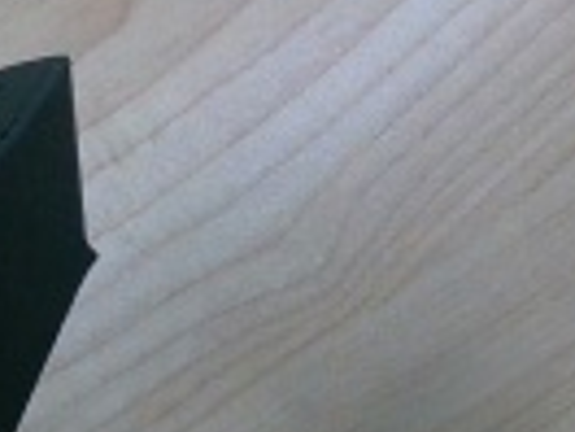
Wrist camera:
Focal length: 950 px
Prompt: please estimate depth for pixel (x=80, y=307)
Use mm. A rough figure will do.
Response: about 157 mm

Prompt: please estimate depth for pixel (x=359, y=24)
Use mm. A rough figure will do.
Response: about 172 mm

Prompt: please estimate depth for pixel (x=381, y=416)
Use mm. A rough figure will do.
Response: about 146 mm

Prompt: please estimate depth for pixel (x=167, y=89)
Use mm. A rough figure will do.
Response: about 171 mm

